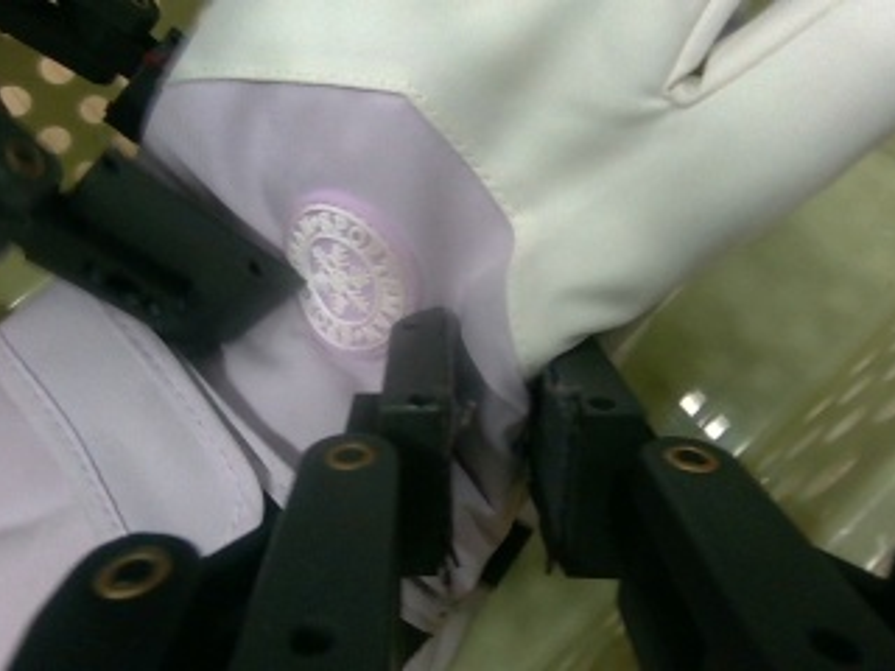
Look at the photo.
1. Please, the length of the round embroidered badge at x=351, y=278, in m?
0.023 metres
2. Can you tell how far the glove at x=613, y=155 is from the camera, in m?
0.078 metres
